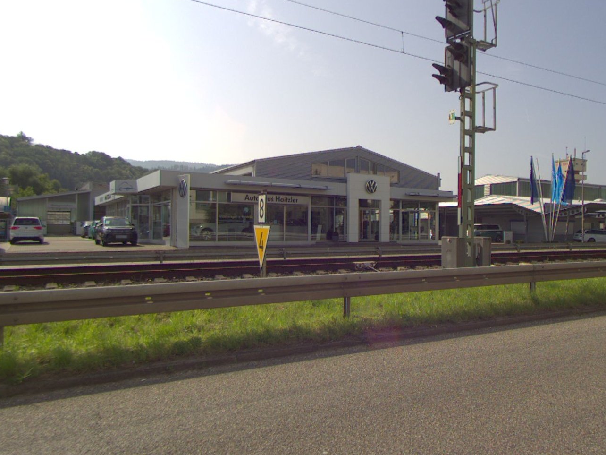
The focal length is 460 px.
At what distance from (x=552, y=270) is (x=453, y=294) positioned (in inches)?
87.6

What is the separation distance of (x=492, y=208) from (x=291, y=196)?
28.7 m

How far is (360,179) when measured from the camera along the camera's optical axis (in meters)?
31.5

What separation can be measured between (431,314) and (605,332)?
239cm

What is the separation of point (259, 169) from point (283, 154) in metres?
2.03

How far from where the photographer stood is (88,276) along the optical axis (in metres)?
8.99

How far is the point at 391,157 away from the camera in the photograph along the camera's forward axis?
34624mm

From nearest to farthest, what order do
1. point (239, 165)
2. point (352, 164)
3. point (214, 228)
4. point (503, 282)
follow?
1. point (503, 282)
2. point (214, 228)
3. point (239, 165)
4. point (352, 164)

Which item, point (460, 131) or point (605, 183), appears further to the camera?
point (605, 183)

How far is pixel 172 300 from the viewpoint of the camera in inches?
205

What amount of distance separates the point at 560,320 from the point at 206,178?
2198cm

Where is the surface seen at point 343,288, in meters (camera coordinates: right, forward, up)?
(0.55, 6.30, -0.79)

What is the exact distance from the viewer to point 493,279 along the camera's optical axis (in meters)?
7.67

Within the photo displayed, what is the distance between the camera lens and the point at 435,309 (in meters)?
6.70

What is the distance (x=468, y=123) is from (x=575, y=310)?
15.4ft

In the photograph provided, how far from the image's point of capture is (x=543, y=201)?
45.7 meters

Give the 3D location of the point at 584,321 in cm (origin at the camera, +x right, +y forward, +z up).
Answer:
(424, 688, -135)

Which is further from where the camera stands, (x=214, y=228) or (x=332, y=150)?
(x=332, y=150)

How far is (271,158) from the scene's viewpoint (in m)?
29.6

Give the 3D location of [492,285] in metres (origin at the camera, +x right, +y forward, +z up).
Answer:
(3.62, 8.81, -1.06)

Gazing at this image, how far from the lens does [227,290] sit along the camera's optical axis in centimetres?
558

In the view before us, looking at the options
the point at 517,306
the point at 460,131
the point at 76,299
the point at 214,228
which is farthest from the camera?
the point at 214,228

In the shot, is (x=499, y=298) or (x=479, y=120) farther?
(x=479, y=120)
